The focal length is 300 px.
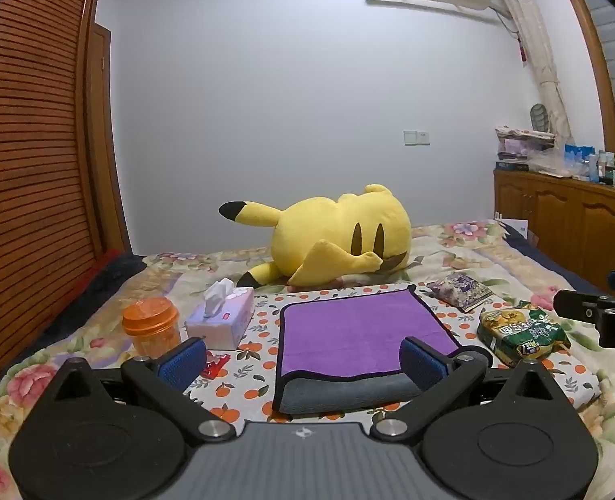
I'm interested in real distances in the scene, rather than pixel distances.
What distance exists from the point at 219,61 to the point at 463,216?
1907mm

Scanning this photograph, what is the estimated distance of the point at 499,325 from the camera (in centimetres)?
40.2

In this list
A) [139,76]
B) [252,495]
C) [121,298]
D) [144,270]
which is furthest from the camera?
[139,76]

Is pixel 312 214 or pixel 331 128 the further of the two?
pixel 331 128

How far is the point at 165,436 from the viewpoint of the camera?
0.052 metres

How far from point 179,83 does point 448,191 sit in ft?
6.246

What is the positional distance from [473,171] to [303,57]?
1.337 metres

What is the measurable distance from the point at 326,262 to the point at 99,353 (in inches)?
21.60

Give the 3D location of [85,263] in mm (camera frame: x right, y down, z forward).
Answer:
(-711, 30, 769)

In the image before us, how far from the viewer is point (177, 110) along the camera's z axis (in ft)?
5.415

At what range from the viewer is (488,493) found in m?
0.033

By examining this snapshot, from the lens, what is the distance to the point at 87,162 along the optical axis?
777 mm

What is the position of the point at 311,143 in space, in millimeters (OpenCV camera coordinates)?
(25, -644, 1746)

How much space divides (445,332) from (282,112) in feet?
5.287

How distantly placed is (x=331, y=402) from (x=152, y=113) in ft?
6.579

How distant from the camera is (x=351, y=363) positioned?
0.429 meters

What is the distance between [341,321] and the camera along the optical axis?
0.556 m

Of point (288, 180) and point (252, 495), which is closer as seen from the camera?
point (252, 495)

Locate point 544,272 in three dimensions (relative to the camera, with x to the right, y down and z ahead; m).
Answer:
(0.704, 0.052, 0.688)

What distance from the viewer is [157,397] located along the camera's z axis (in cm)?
6.8

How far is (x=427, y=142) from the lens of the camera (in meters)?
1.745

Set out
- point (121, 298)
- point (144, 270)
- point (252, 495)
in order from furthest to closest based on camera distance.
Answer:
point (144, 270)
point (121, 298)
point (252, 495)
